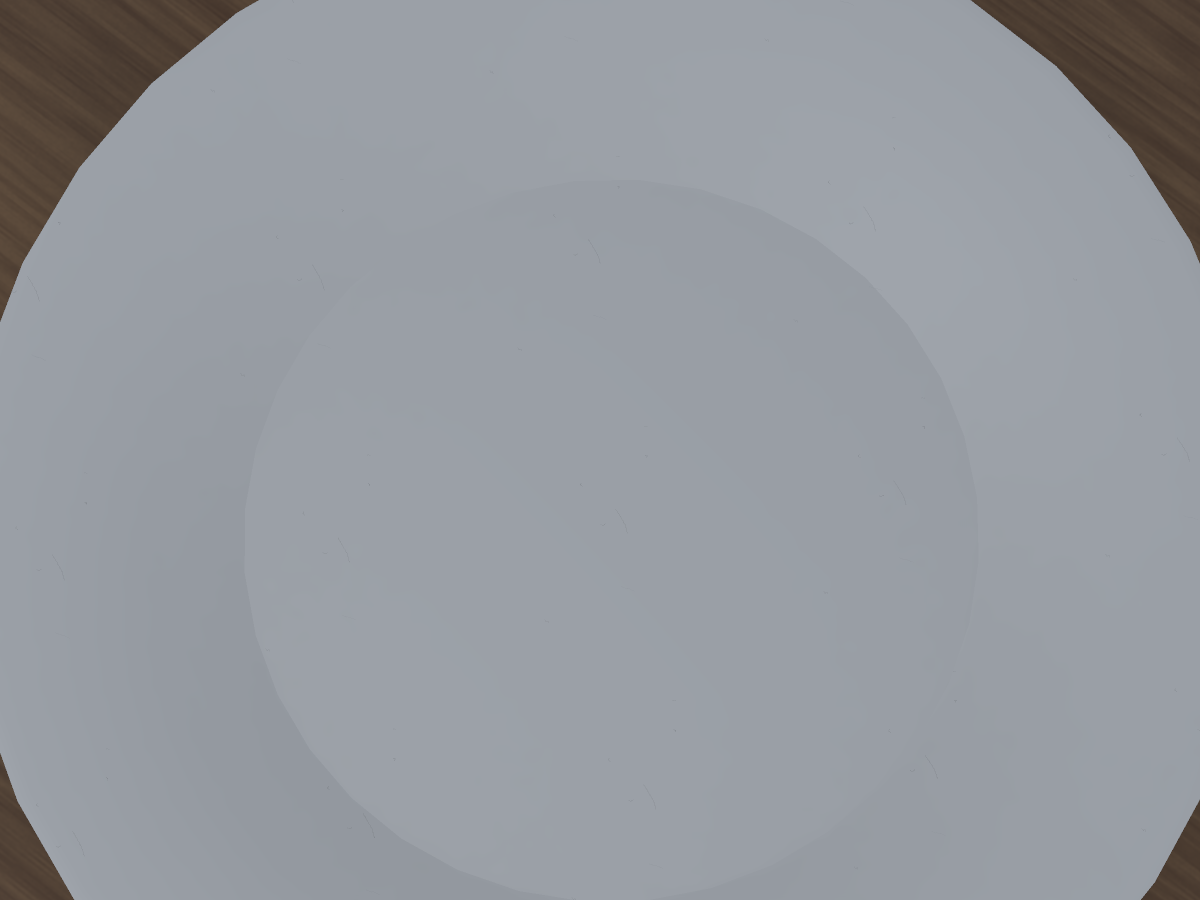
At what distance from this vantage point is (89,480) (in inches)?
39.49

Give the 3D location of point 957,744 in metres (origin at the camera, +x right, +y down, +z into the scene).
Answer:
(0.064, 0.053, 0.996)

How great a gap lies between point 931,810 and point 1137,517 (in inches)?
2.54

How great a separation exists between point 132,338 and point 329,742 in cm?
8.2

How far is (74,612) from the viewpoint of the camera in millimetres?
997

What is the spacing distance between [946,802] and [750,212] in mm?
116

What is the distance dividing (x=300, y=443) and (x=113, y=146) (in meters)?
0.06

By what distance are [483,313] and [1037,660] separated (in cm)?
12.0

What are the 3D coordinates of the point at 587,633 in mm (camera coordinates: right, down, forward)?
(-2, 33, 1004)

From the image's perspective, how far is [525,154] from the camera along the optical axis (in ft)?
3.35

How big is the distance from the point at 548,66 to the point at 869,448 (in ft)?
0.30

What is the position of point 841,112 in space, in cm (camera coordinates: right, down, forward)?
(4.4, -6.2, 101.5)

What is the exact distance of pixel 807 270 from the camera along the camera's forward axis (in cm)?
101.7

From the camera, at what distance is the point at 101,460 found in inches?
39.54

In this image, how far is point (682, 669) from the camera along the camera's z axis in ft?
3.29

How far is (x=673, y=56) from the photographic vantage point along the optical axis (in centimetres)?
101.8

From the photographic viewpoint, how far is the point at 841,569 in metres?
1.00

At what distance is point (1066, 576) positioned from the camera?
3.275 ft
